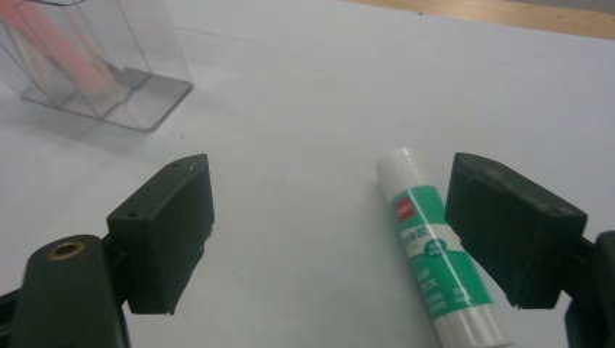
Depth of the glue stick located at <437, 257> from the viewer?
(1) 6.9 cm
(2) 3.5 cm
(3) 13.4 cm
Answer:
(3)
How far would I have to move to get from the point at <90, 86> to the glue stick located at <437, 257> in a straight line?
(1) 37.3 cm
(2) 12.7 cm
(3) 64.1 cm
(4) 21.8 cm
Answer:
(4)
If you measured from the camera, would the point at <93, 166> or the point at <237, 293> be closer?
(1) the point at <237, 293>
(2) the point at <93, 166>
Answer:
(1)
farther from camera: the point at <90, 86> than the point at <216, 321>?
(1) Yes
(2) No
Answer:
(1)
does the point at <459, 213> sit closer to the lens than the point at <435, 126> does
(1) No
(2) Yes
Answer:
(2)
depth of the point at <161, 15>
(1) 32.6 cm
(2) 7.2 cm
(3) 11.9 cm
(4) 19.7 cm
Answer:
(4)
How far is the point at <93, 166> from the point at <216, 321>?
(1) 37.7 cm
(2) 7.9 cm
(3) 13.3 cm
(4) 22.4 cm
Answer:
(3)
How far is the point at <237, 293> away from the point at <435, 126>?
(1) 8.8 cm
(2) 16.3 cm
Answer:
(2)
